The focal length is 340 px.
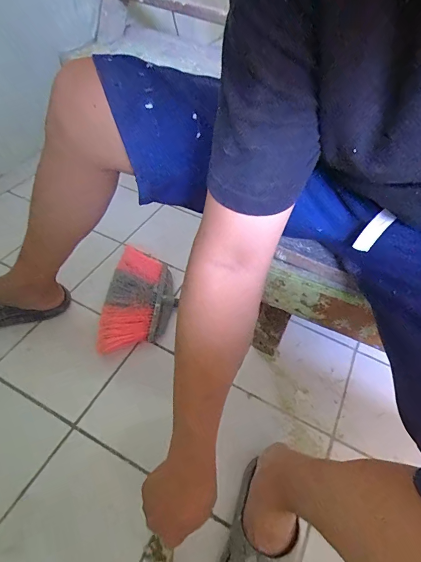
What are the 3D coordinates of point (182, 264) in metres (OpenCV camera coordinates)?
(-0.087, -0.052, 1.052)

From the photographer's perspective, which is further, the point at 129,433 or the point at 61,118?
the point at 129,433

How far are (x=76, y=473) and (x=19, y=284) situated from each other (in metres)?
0.369

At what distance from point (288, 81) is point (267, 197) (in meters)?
0.081

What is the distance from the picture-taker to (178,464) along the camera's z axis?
15.64 inches

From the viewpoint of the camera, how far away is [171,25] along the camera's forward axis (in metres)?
1.382

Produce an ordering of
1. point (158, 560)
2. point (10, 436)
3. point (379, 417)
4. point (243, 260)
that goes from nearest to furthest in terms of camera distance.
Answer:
point (243, 260) < point (158, 560) < point (10, 436) < point (379, 417)

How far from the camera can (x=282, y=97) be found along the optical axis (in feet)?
0.748

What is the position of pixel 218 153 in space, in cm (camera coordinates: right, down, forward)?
(0.6, -10.0, 26.9)

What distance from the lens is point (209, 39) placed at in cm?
174.0

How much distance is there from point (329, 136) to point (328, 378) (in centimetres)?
60.5

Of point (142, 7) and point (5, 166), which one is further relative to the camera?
point (142, 7)

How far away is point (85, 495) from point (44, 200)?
1.626ft

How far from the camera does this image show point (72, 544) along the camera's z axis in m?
0.575

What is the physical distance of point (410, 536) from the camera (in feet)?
0.917

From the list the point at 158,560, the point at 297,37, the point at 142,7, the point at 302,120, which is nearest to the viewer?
the point at 297,37

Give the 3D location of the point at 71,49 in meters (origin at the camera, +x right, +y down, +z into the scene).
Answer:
(-0.488, -0.815, 1.199)

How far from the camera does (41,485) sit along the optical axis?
567 mm

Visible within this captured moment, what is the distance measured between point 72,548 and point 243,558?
0.308 m

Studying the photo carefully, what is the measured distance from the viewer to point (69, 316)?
0.777 metres

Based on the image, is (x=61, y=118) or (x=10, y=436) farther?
(x=10, y=436)

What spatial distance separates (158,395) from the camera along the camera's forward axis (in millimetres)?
671

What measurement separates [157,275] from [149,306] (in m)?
0.090
